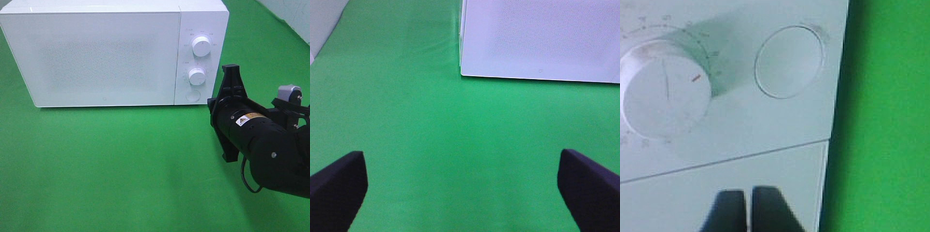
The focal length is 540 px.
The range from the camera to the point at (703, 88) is 21.0 cm.
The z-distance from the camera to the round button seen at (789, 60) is 24.2 cm.
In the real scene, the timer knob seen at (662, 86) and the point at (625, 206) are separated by 7.0 cm, point to point.
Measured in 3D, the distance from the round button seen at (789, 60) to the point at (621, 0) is 8.1 cm.
